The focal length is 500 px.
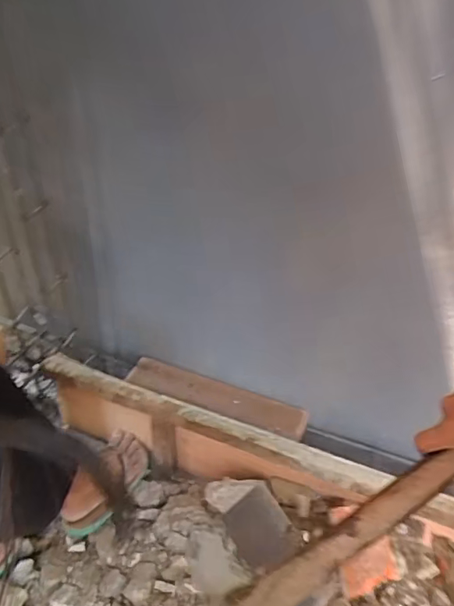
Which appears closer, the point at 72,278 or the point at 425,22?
the point at 425,22

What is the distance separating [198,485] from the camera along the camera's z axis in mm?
1193

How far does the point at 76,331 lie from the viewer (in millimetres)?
1269

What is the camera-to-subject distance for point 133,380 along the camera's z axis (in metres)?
1.178

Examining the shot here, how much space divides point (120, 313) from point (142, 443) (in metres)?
0.329

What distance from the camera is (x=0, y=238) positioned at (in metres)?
1.090

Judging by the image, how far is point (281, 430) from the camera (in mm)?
1092

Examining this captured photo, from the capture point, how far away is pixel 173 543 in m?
1.032

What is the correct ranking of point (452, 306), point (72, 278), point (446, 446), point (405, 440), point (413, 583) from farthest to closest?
point (72, 278)
point (405, 440)
point (413, 583)
point (452, 306)
point (446, 446)

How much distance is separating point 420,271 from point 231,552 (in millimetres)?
514

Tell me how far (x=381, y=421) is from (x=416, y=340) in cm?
22.3

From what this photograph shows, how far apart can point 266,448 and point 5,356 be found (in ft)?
2.416

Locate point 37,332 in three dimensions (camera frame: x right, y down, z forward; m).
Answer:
(-0.488, 0.076, 1.292)

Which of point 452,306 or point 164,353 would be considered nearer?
point 452,306

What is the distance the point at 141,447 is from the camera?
1228 millimetres

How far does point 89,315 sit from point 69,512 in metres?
0.447

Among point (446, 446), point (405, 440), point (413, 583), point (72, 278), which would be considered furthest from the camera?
point (72, 278)

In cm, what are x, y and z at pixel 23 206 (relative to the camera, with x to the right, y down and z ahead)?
(-40.9, -19.5, 101.3)

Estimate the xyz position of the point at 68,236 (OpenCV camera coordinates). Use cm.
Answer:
(-33.5, -14.0, 106.1)

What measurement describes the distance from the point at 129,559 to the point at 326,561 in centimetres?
63.9

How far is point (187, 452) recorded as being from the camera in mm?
1166

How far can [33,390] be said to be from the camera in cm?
138.2
